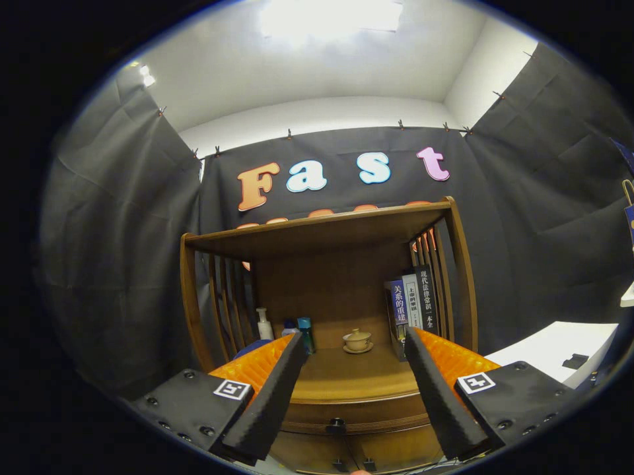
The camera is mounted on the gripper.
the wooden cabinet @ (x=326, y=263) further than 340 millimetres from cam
yes
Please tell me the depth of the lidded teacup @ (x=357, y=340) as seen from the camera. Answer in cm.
Its depth is about 65.1 centimetres.
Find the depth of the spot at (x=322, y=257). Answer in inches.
Maybe 33.5 inches.
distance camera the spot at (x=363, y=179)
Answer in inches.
That's 49.8 inches.
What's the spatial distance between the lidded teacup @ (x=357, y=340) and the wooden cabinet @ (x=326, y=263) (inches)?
About 14.1 inches apart.
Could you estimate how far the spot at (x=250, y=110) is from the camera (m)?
About 1.846 metres.
